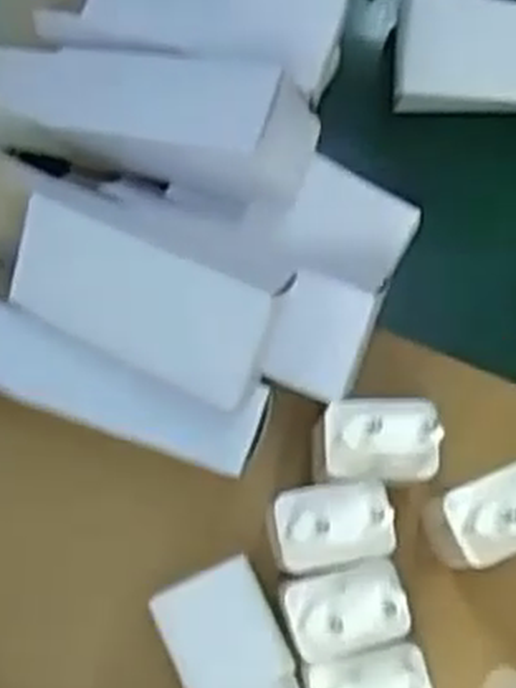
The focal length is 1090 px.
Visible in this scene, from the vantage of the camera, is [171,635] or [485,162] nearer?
[171,635]

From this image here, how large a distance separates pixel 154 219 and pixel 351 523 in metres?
0.125

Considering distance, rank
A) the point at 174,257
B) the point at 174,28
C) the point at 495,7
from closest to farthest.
the point at 174,257, the point at 174,28, the point at 495,7

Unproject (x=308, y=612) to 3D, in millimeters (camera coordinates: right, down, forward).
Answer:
(17, 90, 367)

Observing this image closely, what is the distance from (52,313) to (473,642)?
0.203 meters

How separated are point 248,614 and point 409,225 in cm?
15.7

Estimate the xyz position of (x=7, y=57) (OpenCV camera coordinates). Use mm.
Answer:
(-96, -110, 412)

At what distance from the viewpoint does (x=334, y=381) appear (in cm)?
38.6

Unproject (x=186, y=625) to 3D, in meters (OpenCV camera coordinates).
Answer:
(-0.026, 0.101, 0.388)

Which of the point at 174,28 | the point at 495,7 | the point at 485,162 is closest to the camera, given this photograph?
the point at 174,28

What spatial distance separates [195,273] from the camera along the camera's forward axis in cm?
35.1

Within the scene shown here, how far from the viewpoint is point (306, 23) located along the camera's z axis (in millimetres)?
393

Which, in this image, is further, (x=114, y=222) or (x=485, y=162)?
(x=485, y=162)

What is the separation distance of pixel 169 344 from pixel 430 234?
0.254 meters

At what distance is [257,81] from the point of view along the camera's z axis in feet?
1.221

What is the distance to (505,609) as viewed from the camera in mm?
424

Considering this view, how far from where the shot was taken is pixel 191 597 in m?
0.391

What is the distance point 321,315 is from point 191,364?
49mm

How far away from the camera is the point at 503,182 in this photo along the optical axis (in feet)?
1.882

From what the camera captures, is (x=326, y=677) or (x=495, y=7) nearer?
(x=326, y=677)

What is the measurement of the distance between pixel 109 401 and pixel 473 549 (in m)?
0.135

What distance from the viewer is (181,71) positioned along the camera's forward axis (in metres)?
0.382

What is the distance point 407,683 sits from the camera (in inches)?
13.90
